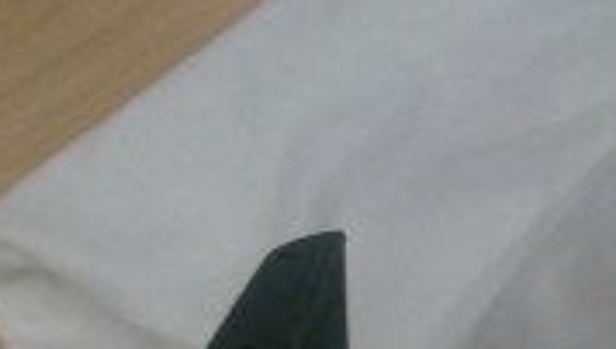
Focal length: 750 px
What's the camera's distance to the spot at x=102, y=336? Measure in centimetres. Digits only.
19.0
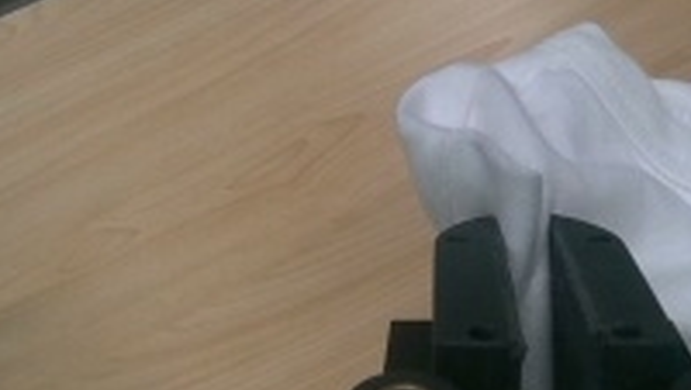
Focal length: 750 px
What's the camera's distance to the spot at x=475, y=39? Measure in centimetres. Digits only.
32.5
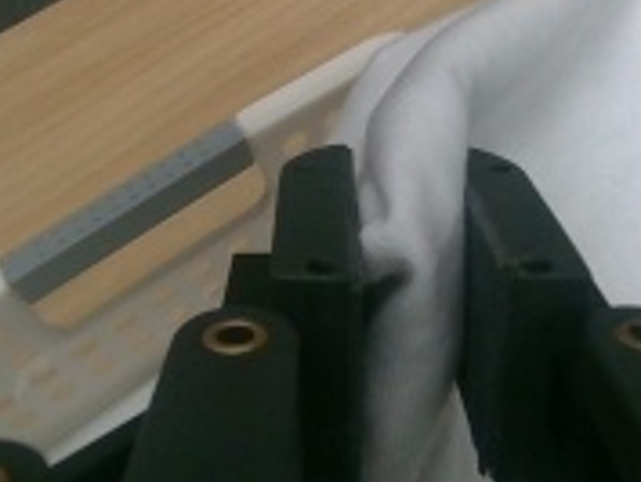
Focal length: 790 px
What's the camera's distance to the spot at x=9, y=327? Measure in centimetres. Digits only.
22.9
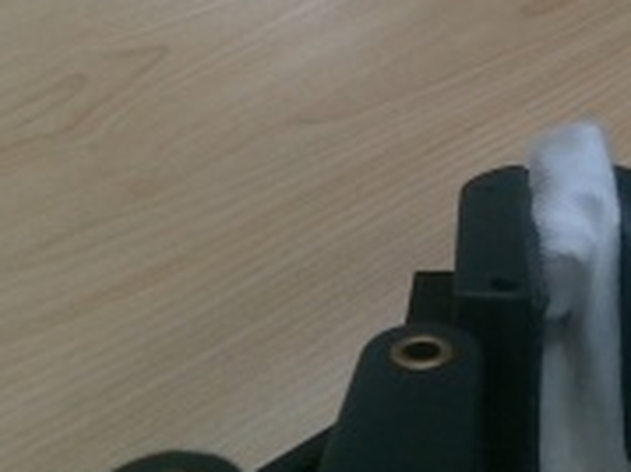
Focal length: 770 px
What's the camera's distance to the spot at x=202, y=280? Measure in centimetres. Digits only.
20.6
